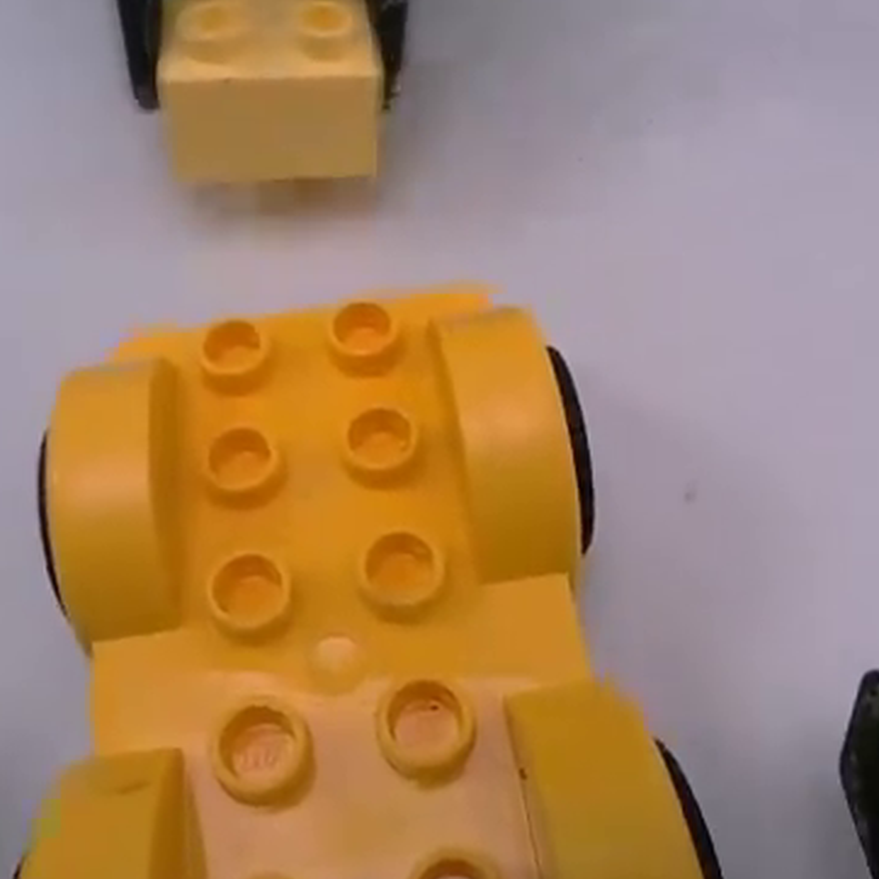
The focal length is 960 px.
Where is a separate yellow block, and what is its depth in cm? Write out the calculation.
Location: (270, 66)
Edges: (159, 65), (380, 65)
Size in pixels = 380 − 159 = 221 px
Physical size ≈ 3.2 cm
Depth = focal length × physical size ÷ size in pixels = 960 × 3.2 ÷ 221 = 13.9 cm
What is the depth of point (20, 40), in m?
0.201
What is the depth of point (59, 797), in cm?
8.4
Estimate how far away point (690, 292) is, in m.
0.149
